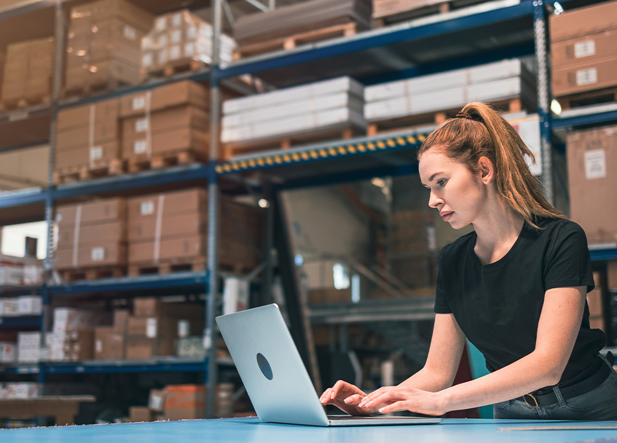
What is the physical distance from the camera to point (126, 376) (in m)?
7.32

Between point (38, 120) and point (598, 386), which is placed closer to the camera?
point (598, 386)

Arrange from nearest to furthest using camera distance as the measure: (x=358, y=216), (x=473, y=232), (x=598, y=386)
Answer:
(x=598, y=386), (x=473, y=232), (x=358, y=216)

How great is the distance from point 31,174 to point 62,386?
606 cm

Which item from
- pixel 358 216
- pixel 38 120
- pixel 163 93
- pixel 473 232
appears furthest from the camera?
pixel 358 216

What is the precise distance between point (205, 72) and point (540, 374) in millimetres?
5414

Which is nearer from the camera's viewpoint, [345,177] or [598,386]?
[598,386]

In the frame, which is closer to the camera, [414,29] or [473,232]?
[473,232]

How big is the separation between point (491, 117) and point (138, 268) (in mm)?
5124

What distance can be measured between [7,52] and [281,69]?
12.1ft

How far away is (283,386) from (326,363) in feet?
17.7

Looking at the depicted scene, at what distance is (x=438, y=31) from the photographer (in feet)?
17.0

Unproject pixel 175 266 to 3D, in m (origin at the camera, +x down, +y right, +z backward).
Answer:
(0.46, -1.38, -6.59)

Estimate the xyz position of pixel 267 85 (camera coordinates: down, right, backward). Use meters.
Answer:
(-1.51, -0.46, -7.08)

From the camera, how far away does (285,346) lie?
161 centimetres

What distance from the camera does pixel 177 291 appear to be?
24.4 ft

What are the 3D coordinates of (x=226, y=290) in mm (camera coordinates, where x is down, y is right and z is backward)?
(671, -790, -6156)

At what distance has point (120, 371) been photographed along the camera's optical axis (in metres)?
6.92

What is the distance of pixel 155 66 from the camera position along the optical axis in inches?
263

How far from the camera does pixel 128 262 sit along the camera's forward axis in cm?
661

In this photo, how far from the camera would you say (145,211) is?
6484 millimetres

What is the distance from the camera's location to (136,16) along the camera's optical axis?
716 cm

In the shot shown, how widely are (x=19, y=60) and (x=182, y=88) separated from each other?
2777 mm
